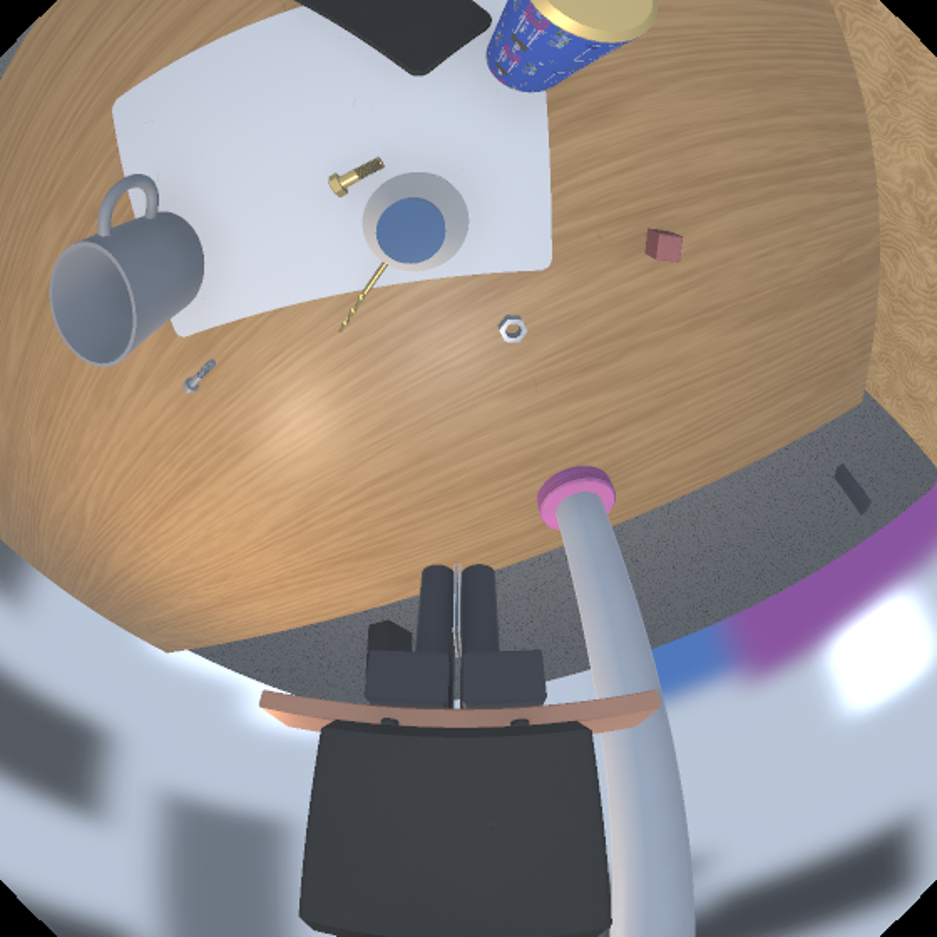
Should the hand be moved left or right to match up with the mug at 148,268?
left
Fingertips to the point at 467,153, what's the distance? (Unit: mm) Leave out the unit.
256
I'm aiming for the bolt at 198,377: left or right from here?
left
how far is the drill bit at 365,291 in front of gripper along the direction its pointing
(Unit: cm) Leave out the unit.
20
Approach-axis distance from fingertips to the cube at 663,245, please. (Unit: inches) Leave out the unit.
8
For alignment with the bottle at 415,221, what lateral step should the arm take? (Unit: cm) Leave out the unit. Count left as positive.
2
